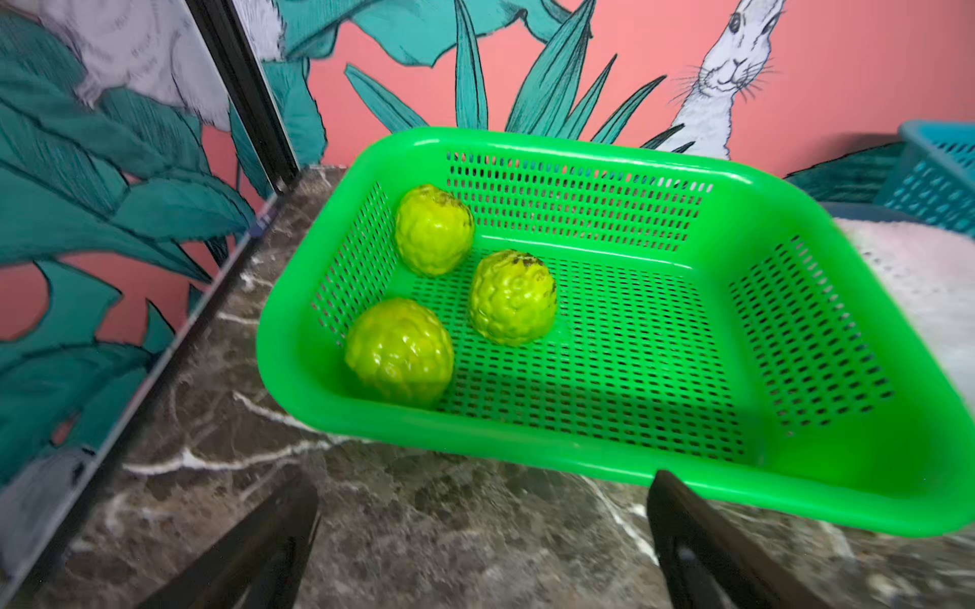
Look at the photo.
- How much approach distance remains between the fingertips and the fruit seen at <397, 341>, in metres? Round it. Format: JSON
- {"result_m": 0.11}
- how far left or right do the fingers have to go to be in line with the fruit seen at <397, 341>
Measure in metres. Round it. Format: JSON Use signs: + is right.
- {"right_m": -0.05}
